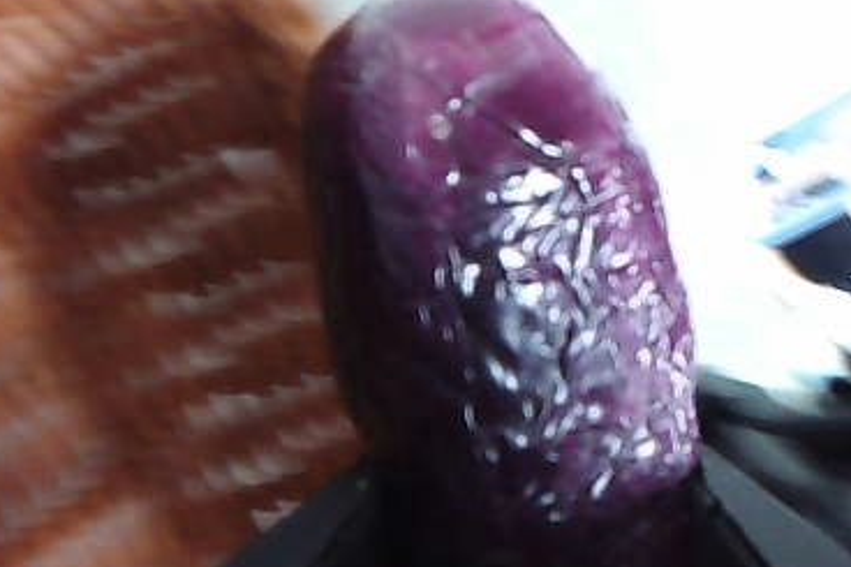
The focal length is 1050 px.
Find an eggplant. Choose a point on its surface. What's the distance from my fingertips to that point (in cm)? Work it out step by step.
Where the fingertips would meet: at (539, 482), depth ≈ 13.3 cm
Eggplant: at (512, 410), depth ≈ 11.1 cm
Ahead = object depth - fingertip depth = 11.1 - 13.3 = -2.2 cm
Right of the fingertips ≈ -0.3 cm
Down from the fingertips ≈ -1.2 cm
Total distance = √(ahead² + right² + down²) = √((-2.2)² + (-0.3)² + (-1.2)²) = 2.5 cm
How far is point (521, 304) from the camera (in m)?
0.11
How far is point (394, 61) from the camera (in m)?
0.11
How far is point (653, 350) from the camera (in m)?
0.12
